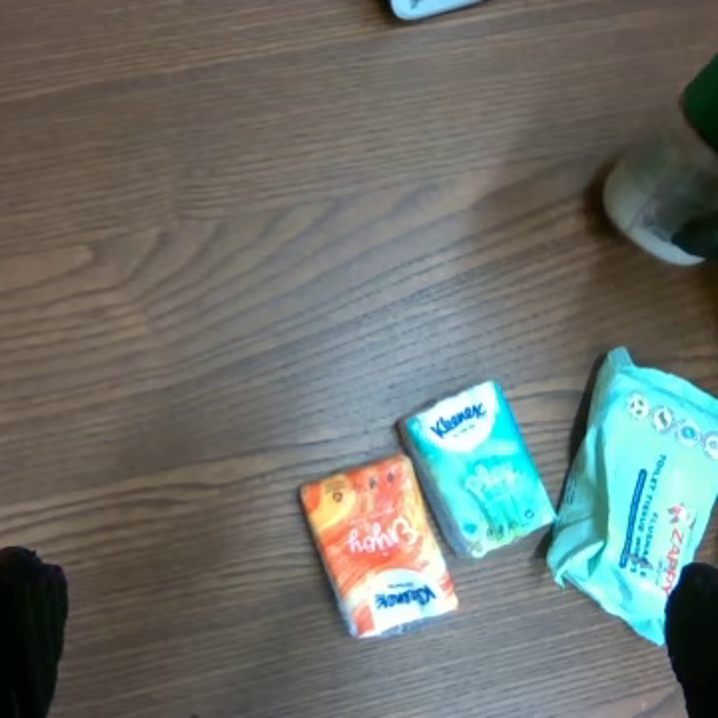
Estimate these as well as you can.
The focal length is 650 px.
1. Hooking the teal wipes pack near (649,467) and towing it leftward across the picture would take it which way, away from the centre or toward the centre?
Options: away from the centre | toward the centre
toward the centre
2. Which side of the orange tissue pack near (365,507), left or right from the camera's view, can a gripper come in from sideways with no risk of bumping the teal wipes pack near (649,467)?
Options: left | right
left
